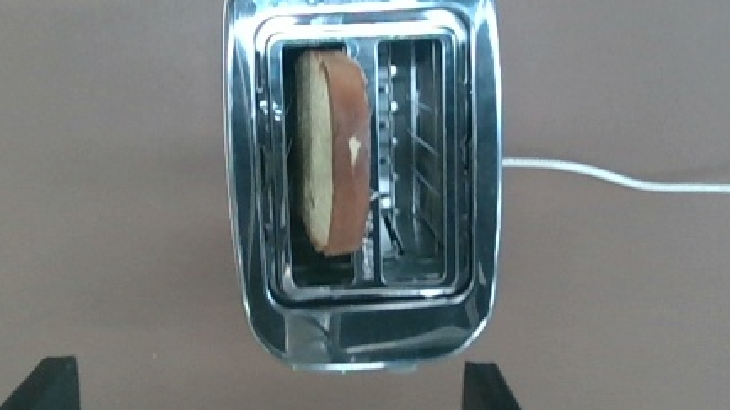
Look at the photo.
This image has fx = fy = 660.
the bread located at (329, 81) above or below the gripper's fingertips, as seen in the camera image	Above
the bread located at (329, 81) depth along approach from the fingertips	16cm
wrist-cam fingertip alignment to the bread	Right by 2cm, up by 7cm
